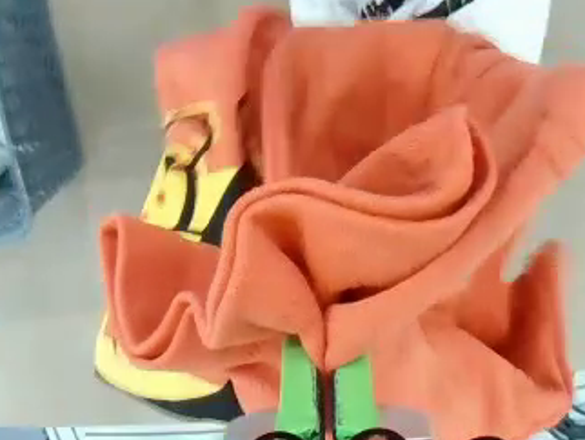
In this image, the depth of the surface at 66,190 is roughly 550 millimeters.
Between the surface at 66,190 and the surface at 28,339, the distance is 171 millimeters.
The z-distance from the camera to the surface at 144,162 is 536 millimeters.
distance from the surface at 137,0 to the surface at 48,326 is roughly 321 millimeters
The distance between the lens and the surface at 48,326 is 605 millimeters.
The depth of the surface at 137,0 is 486 millimeters.
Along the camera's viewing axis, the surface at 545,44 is 474 millimeters out.
